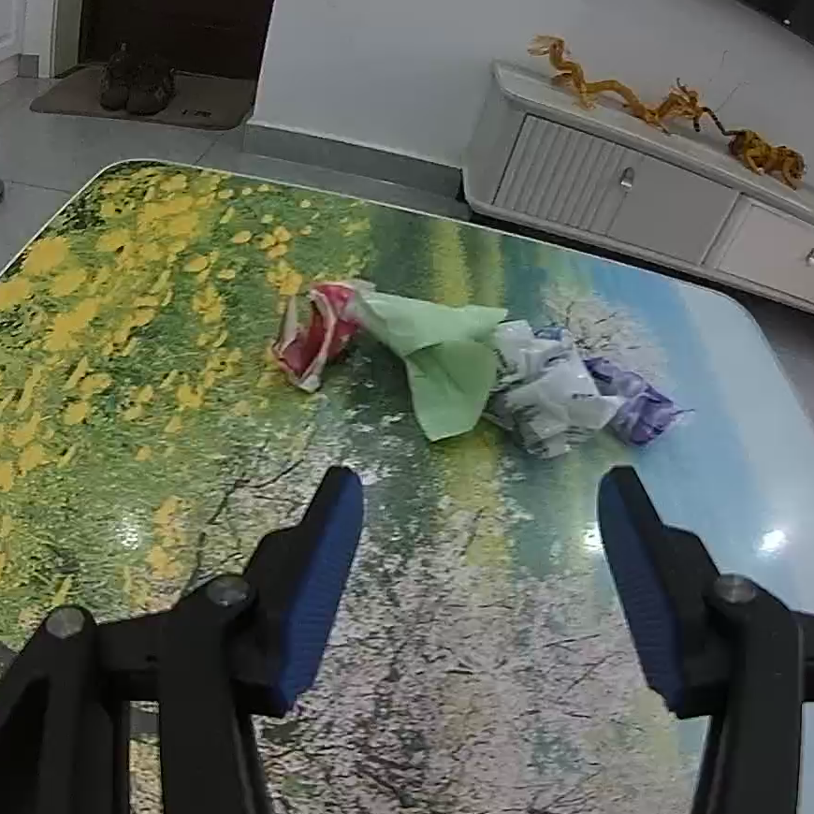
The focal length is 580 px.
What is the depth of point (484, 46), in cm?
133.7
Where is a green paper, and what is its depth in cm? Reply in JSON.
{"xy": [444, 345], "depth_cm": 28.2}
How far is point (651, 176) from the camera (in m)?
1.26
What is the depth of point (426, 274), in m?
0.39
